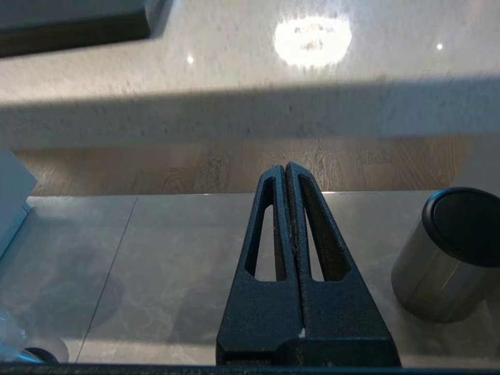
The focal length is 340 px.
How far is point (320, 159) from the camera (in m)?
1.19
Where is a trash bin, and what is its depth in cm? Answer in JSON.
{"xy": [469, 240], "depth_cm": 64.5}
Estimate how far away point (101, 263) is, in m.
1.01
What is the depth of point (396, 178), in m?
1.10
